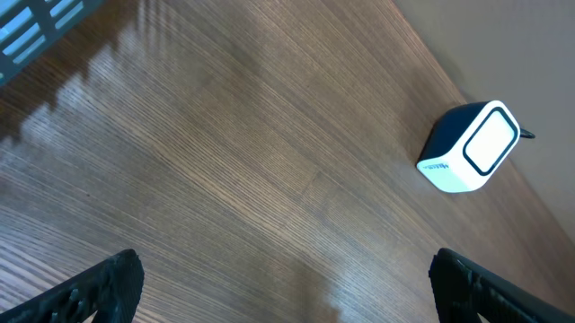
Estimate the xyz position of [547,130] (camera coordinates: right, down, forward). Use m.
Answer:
(0.429, -0.053, 0.477)

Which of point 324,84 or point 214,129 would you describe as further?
point 324,84

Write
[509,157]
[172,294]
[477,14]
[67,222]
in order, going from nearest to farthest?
1. [67,222]
2. [172,294]
3. [477,14]
4. [509,157]

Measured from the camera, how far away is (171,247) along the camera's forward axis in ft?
0.926

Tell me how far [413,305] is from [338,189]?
222 millimetres

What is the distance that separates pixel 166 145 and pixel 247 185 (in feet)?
0.302

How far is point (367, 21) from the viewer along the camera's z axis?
16.07 inches

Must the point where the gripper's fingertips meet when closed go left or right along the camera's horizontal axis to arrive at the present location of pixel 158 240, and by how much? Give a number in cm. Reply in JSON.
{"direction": "left", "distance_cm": 12.3}

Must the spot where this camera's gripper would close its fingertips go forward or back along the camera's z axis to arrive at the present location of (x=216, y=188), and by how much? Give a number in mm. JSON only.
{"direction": "forward", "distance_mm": 209}

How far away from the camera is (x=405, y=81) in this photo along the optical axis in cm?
43.7

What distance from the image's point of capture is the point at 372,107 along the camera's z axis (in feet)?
1.331

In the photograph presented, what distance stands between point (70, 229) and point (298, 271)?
23.2 cm

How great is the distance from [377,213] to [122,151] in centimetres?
31.8

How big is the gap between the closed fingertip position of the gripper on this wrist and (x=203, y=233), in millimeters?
222

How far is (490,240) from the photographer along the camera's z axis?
0.523m

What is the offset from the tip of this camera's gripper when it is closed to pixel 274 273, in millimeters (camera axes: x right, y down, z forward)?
(-15, 92, 235)

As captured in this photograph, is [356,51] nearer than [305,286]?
No

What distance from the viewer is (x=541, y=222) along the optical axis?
1.991 ft

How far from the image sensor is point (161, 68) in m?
0.285

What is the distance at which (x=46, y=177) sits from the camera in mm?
241

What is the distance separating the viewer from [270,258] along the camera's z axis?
1.078 ft

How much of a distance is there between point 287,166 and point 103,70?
20.4 cm

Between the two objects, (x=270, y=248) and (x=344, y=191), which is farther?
(x=344, y=191)

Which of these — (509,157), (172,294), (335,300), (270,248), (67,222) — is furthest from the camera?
(509,157)

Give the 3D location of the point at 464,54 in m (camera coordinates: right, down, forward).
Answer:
(0.273, -0.168, 0.449)

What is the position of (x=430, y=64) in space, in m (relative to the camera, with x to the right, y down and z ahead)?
(0.228, -0.158, 0.465)

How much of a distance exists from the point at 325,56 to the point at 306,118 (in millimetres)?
88
